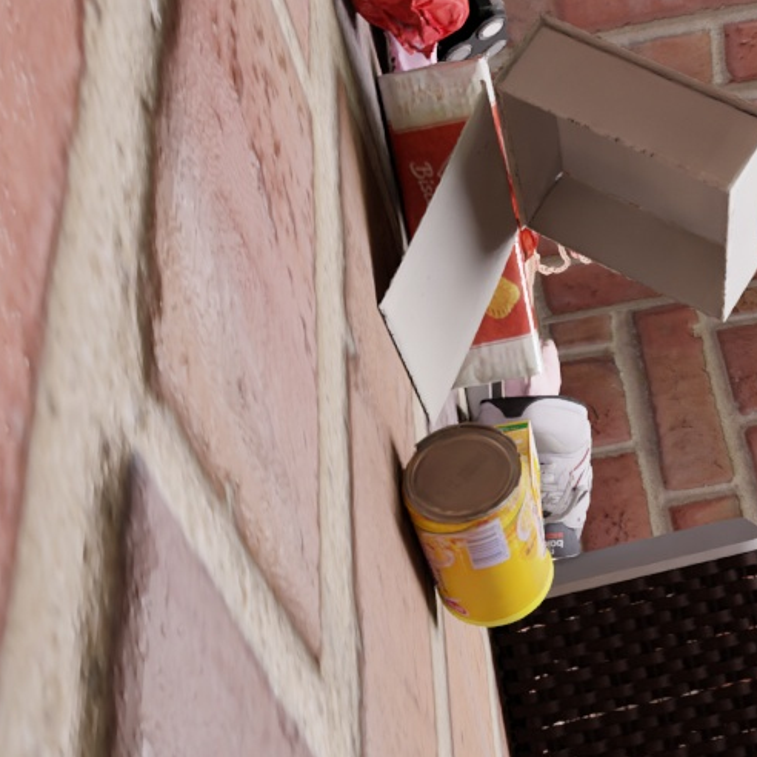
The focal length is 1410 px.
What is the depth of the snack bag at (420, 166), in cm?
98.4
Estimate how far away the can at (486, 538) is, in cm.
76.7
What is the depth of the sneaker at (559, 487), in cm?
120.6
